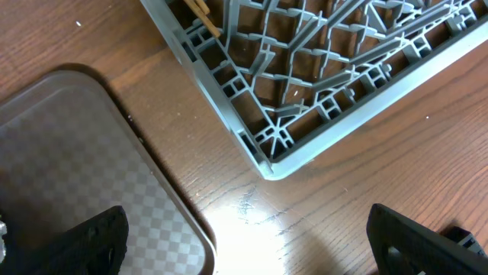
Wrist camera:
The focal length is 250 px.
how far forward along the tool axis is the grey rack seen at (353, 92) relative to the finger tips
~21.5 centimetres.
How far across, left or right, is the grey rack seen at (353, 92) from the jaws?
Right by 13.0 centimetres.
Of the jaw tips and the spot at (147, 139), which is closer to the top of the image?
The spot at (147, 139).
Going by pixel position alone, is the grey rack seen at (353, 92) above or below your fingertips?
Above.
